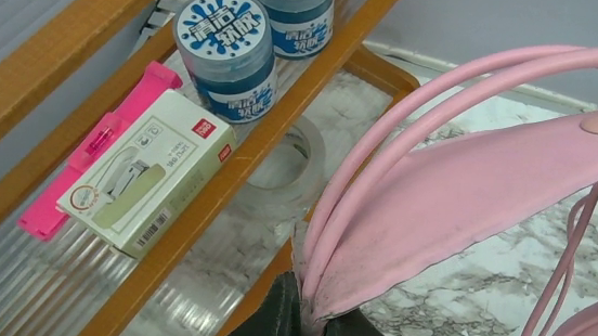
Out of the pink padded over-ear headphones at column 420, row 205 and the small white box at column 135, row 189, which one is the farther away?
The small white box.
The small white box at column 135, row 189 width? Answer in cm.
6.2 cm.
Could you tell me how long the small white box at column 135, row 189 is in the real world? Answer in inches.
4.3 in.
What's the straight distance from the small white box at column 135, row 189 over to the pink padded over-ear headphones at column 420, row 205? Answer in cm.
22.7 cm.
